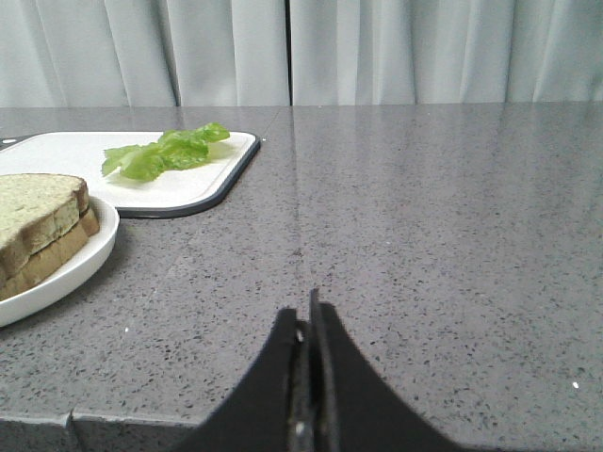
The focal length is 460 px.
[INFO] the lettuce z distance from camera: 486 mm
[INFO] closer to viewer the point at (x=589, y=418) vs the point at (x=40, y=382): the point at (x=589, y=418)
